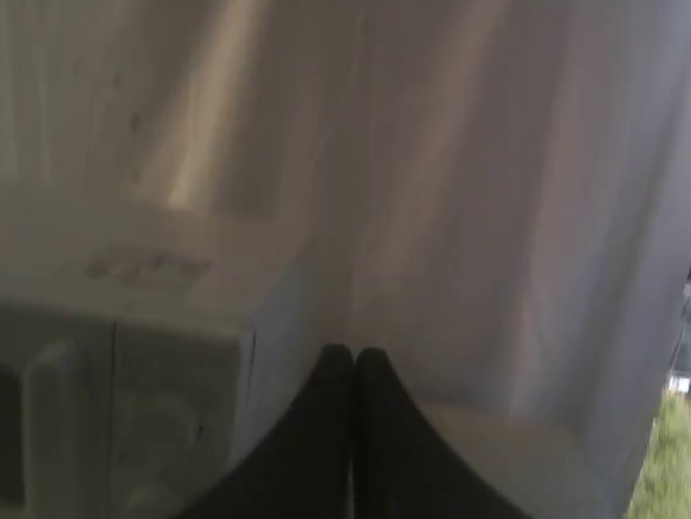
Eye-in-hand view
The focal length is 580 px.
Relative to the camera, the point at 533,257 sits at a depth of 62.0 centimetres.
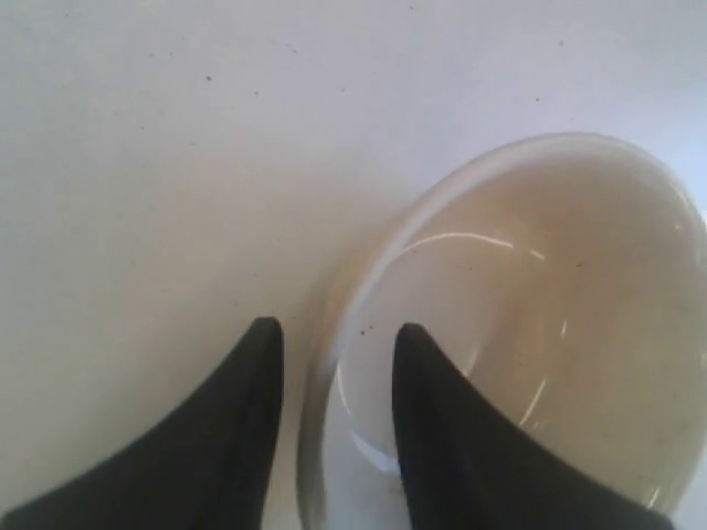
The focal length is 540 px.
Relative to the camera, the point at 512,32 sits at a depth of 17.3 centimetres.
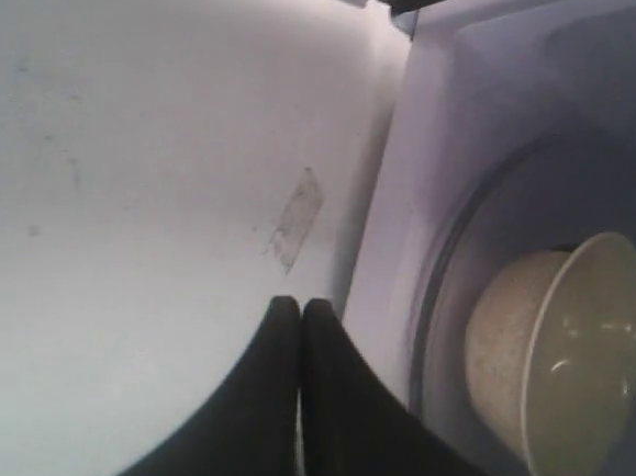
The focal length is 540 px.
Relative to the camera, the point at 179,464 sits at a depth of 6.7 centimetres.
